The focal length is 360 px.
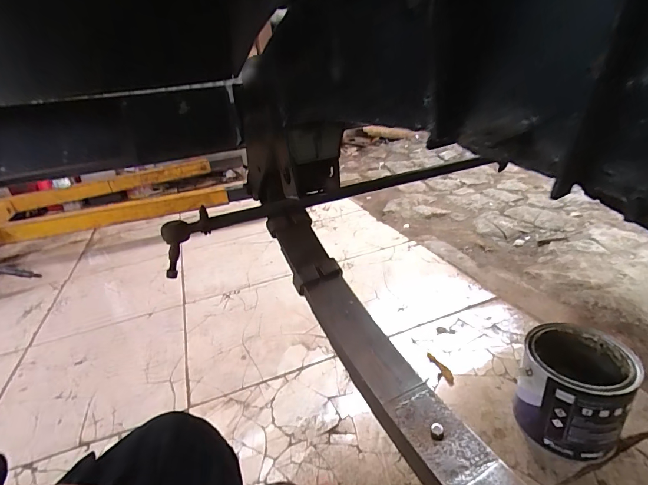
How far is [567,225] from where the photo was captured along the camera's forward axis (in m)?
1.187

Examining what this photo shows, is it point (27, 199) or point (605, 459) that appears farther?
point (27, 199)

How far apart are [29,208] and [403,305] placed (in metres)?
1.550

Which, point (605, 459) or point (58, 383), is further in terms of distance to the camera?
point (58, 383)

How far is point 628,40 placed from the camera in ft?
0.378

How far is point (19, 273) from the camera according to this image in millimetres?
1098

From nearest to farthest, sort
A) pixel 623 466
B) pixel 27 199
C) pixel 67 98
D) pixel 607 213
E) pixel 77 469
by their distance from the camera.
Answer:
pixel 77 469 → pixel 67 98 → pixel 623 466 → pixel 607 213 → pixel 27 199

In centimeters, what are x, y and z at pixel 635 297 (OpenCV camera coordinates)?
(70.8, 12.5, 81.4)

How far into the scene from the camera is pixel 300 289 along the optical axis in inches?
20.87

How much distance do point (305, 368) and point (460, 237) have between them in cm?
71.6

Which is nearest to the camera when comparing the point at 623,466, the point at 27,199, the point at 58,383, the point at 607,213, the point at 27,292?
the point at 623,466

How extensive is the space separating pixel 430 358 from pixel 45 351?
907 mm

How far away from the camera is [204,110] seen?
1.807ft

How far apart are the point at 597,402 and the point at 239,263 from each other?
3.123 ft

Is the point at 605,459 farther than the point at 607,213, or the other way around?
the point at 607,213

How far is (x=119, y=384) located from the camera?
2.514 ft

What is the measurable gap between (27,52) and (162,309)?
0.725 m

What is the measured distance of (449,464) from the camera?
0.336m

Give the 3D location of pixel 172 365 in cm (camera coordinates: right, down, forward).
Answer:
(-34.2, 27.9, 80.9)

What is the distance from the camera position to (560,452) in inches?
21.62

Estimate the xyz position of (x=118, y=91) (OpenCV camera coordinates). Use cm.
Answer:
(-26.7, -19.7, 46.6)

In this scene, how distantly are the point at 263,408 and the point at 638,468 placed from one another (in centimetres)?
60.4

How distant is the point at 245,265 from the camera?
1159 mm
